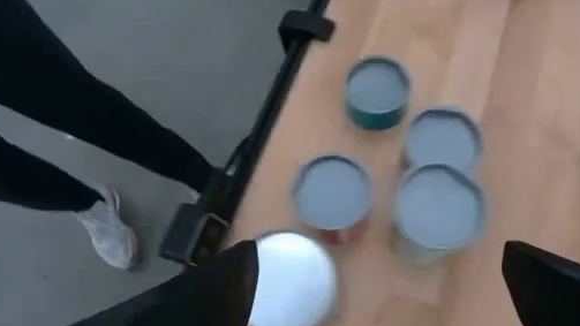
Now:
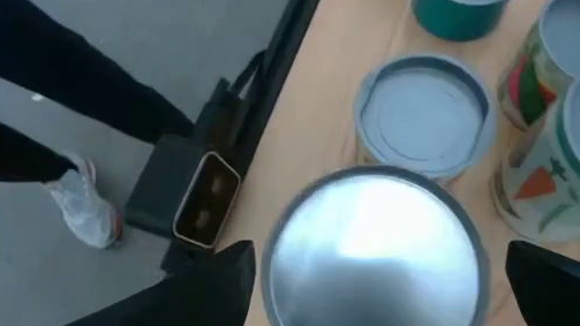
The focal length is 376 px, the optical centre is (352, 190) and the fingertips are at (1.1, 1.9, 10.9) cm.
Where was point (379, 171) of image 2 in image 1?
[291, 233]
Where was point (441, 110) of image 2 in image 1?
[344, 188]
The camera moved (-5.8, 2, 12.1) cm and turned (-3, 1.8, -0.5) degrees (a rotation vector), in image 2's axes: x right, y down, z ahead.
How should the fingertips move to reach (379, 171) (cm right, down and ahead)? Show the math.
Match in image 1: (291, 233)
Lens distortion: small
Without the rotation = (291, 233) rotated by (3, -1.8, 0.5) degrees = (279, 213)
Disparity in x = 279 − 379 = -100 px
Pixels from centre = 279 − 352 = -73 px
Depth = (focal length × move right − pixels from centre × move ahead) / disparity = (376 × (-5.8) − (-73) × 12.1) / (-100) = (-2180.8 − (-883.3)) / (-100) = -1297.5 / (-100) = 13.0 cm
Right of the camera = (x − centre x) × depth / focal length = (379 − 352) × 13.0 / 376 = 0.9 cm
Down from the camera = (y − centre y) × depth / focal length = (171 − 190) × 13.0 / 376 = -0.7 cm
From the fingertips = (right, down, depth) − fingertips = (0.9, -0.7, 13.0) − (1.1, 1.9, 10.9) = (-0.2, -2.6, 2.1) cm
Would the fingertips close on that exact spot? no
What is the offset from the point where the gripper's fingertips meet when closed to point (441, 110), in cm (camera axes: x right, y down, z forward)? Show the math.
Match in image 1: (344, 188)
Lens distortion: small
Without the rotation = (344, 188) rotated by (3, -1.8, 0.5) degrees = (332, 168)
Disparity in x = 332 − 441 = -109 px
Pixels from centre = 332 − 352 = -20 px
Depth = (focal length × move right − pixels from centre × move ahead) / disparity = (376 × (-5.8) − (-20) × 12.1) / (-109) = (-2180.8 − (-242)) / (-109) = -1938.8 / (-109) = 17.8 cm
Right of the camera = (x − centre x) × depth / focal length = (441 − 352) × 17.8 / 376 = 4.2 cm
Down from the camera = (y − centre y) × depth / focal length = (110 − 190) × 17.8 / 376 = -3.8 cm
From the fingertips = (right, down, depth) − fingertips = (4.2, -3.8, 17.8) − (1.1, 1.9, 10.9) = (3.1, -5.7, 6.9) cm
Would the fingertips close on that exact spot? no
